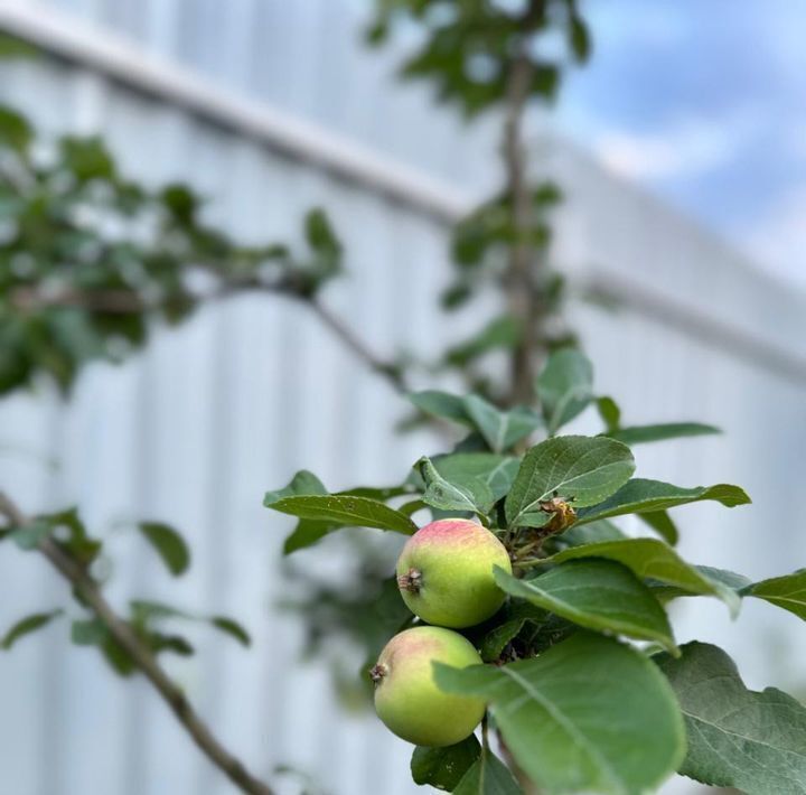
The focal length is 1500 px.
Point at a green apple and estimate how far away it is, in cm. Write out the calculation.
Position in the image: (420, 688)
Opposite edges: (412, 629), (438, 745)
Size in the image = √((438 - 412)² + (745 - 629)²) = 119 px
Real size ≈ 4.2 cm
Depth = focal length · real size / size in the image = 1500 · 4.2 / 119 = 52.9 cm
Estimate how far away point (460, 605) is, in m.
0.55
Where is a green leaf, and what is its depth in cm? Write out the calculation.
Position in the image: (654, 566)
Opposite edges: (558, 552), (734, 590)
Size in the image = √((734 - 558)² + (590 - 552)²) = 180 px
Real size ≈ 6.1 cm
Depth = focal length · real size / size in the image = 1500 · 6.1 / 180 = 50.8 cm
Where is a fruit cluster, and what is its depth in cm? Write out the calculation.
Position in the image: (442, 610)
Opposite edges: (415, 742), (462, 518)
Size in the image = √((462 - 415)² + (742 - 518)²) = 229 px
Real size ≈ 8.3 cm
Depth = focal length · real size / size in the image = 1500 · 8.3 / 229 = 54.4 cm
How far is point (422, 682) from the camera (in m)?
0.52
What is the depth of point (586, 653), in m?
0.50
